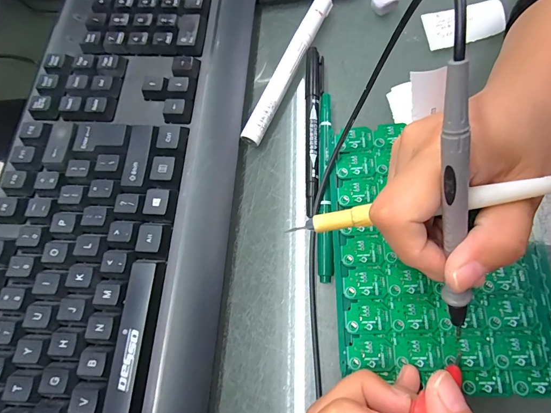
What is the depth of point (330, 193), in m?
0.23
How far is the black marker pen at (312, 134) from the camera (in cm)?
25.2
